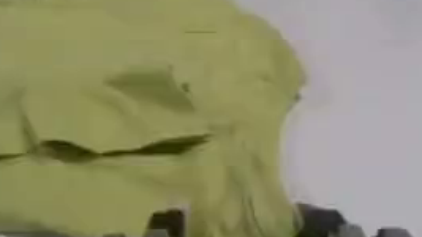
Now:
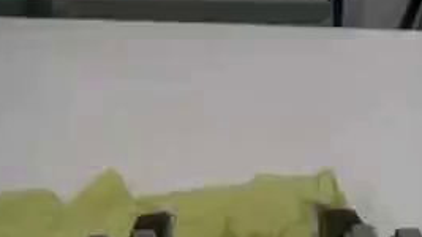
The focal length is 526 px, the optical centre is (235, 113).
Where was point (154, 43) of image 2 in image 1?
out of view
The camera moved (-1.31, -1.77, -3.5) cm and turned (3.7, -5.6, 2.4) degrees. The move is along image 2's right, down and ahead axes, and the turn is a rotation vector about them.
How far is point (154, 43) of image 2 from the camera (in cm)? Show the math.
Same point in image 1: out of view, so can't triangulate
Depth by eye: about 59.1 cm
